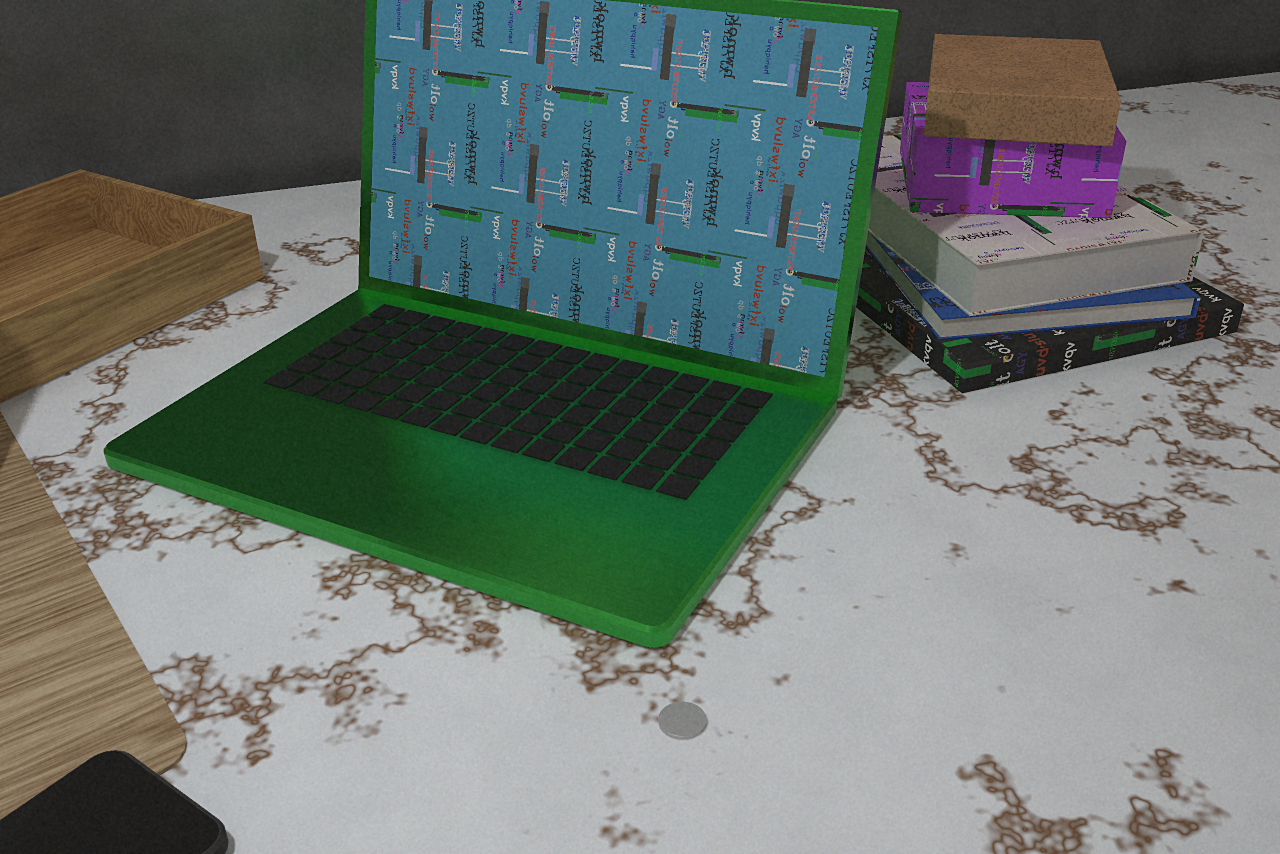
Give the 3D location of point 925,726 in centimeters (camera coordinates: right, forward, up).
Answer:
(11.0, 47.0, -11.6)

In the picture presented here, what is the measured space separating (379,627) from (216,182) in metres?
0.598

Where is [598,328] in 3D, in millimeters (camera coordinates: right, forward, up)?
(-25, 720, 58)

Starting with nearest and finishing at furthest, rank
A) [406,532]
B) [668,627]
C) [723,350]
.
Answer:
[668,627], [406,532], [723,350]

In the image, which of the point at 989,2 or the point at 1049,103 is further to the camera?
the point at 989,2

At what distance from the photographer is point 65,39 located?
910 millimetres

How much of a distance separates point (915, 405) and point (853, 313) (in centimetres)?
6.7

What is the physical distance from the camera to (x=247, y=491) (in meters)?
0.594

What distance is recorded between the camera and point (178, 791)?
0.436m

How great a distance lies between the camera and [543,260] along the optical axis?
2.380ft

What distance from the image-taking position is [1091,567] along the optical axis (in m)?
0.552

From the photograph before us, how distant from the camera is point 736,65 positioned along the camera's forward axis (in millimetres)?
643

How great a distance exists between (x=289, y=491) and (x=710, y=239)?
10.33 inches

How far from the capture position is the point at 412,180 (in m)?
0.753

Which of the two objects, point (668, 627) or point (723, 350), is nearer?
point (668, 627)

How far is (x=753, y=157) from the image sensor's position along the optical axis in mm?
651

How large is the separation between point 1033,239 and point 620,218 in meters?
0.239

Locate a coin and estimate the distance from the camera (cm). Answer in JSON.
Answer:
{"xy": [682, 720], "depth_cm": 47.2}
